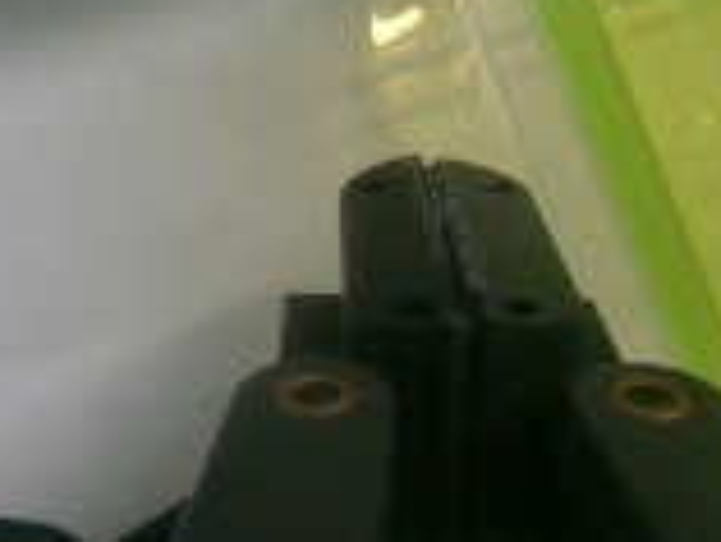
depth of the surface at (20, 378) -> Maybe 110 millimetres.
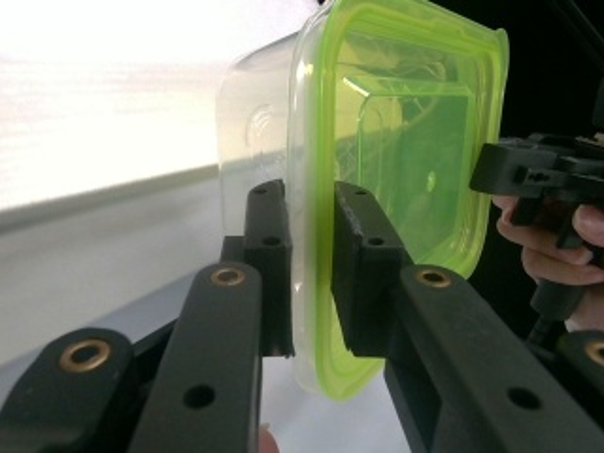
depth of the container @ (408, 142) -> Maybe 191 millimetres.
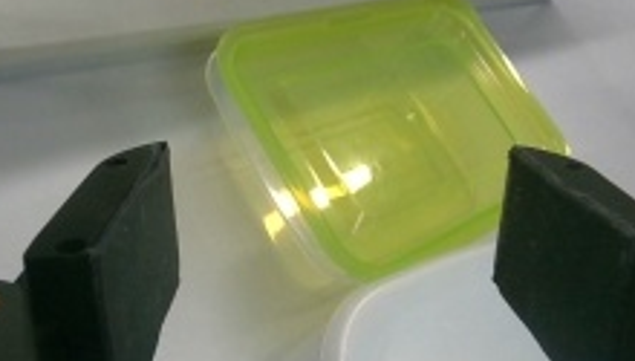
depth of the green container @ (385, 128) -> Maybe 286 millimetres.
